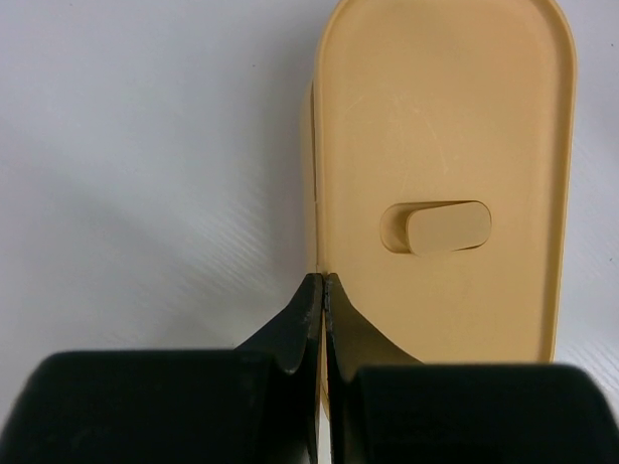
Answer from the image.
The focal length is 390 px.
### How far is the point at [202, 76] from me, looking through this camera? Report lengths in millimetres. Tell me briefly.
Along the camera's viewing axis, the point at [202, 76] is 178 millimetres out.

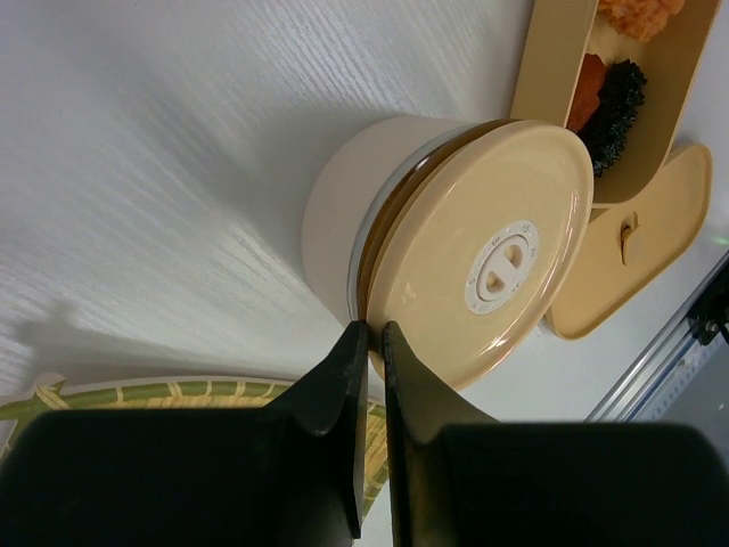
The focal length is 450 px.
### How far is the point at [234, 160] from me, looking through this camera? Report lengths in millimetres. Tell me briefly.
Along the camera's viewing axis, the point at [234, 160] is 187 millimetres out.

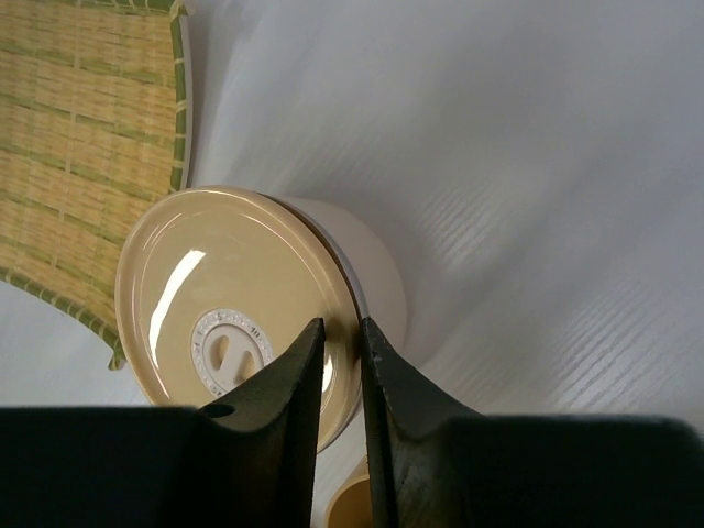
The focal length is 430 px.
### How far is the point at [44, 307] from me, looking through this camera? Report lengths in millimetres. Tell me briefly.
Along the camera's viewing axis, the point at [44, 307] is 326 millimetres out.

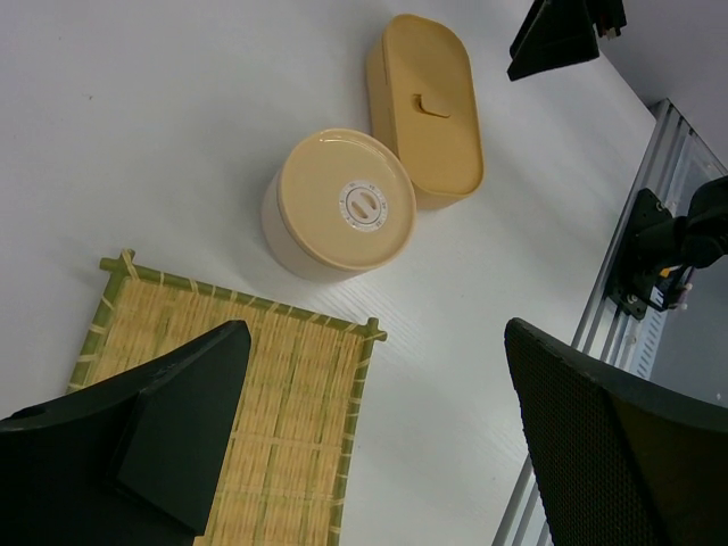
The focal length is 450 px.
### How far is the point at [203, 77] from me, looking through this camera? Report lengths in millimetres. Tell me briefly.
Along the camera's viewing axis, the point at [203, 77] is 383 millimetres out.

